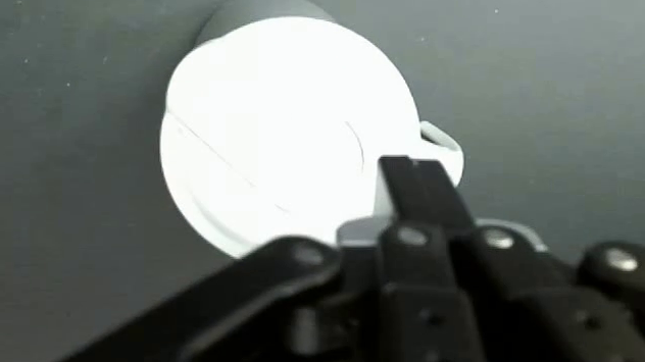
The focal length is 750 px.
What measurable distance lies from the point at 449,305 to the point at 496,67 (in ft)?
1.377

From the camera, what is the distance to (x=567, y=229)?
0.540 m

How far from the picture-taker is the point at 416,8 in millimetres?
484

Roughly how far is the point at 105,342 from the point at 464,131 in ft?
1.423

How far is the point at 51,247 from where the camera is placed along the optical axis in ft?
1.653

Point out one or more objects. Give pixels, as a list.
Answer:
- lid [280,106]

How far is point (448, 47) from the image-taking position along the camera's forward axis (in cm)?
49.3

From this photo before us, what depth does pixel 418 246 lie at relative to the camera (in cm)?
12.8

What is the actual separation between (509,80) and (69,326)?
13.61 inches

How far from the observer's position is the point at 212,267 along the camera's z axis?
52.1 centimetres

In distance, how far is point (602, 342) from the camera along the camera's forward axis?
9.8cm

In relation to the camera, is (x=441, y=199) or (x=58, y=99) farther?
(x=58, y=99)

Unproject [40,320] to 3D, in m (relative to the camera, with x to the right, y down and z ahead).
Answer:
(-0.196, 0.097, 0.518)

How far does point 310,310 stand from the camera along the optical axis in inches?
4.68

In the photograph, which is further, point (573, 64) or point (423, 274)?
point (573, 64)

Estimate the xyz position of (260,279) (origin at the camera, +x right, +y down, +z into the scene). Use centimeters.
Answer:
(-0.9, 1.5, 11.4)

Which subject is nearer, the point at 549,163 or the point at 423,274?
the point at 423,274

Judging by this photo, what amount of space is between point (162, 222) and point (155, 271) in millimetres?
36
